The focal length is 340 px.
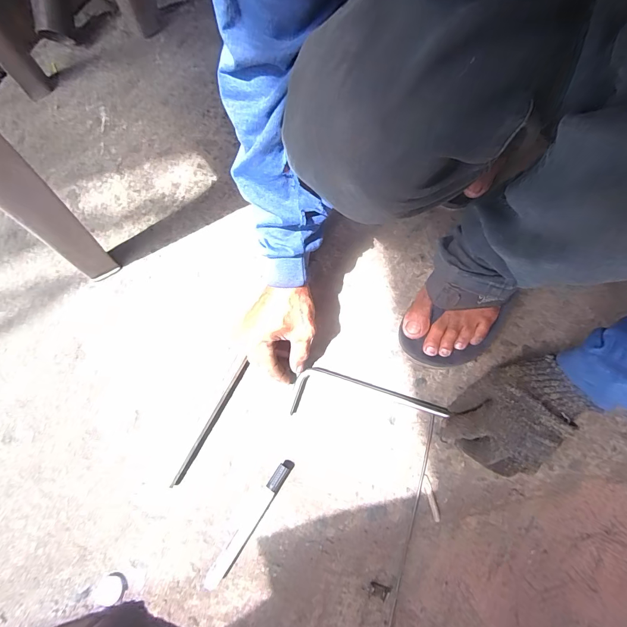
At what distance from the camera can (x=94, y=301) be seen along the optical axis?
0.490m

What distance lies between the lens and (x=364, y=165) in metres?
0.208

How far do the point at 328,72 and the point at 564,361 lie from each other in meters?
0.327

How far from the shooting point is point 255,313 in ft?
1.320

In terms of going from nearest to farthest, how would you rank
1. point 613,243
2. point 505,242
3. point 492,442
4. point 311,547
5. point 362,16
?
point 613,243 < point 362,16 < point 505,242 < point 492,442 < point 311,547

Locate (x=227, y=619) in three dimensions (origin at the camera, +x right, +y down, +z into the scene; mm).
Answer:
(-92, 327, 368)

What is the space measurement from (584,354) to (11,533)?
0.635m

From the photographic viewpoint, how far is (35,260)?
1.673ft

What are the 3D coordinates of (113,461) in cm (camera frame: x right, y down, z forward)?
(-24.3, 18.0, 41.9)

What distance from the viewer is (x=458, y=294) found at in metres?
0.413

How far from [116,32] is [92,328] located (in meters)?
0.599

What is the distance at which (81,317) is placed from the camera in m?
0.483

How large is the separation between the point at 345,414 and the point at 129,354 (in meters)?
0.299

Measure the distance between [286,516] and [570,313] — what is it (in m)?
0.442

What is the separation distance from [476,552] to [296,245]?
1.284ft

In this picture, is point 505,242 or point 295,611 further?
point 295,611

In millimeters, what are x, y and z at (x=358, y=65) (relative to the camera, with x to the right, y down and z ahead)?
(25, -141, 195)

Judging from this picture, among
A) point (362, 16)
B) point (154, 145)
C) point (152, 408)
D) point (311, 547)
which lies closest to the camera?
point (362, 16)

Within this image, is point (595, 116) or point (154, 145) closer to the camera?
point (595, 116)

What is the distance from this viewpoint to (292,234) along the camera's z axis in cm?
36.3

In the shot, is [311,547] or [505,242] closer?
[505,242]

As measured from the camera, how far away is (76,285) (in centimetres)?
49.6

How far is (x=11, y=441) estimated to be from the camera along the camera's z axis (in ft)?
1.406
